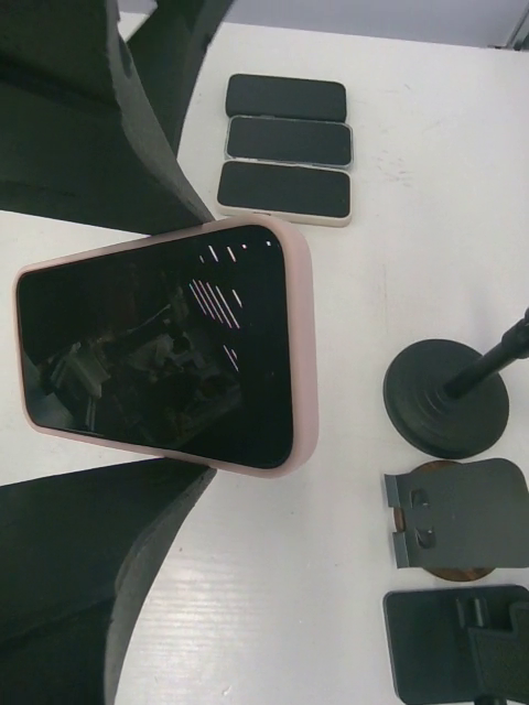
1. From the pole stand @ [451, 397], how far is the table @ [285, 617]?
22.4 centimeters.
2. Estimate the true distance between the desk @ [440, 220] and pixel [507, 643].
39.8 centimeters.
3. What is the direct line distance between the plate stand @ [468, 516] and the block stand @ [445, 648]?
10.6 centimeters.
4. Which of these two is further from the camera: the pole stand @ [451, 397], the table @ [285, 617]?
The pole stand.
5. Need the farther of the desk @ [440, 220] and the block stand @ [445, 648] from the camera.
The desk.
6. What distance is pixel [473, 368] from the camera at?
33.3 centimeters.
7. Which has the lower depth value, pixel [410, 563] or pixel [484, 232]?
Pixel [410, 563].
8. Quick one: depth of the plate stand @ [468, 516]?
29.3 centimeters.
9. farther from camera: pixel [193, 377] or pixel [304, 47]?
Pixel [304, 47].
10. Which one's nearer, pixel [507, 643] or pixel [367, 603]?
Pixel [507, 643].
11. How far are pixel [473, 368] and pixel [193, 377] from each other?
27.8 centimeters.
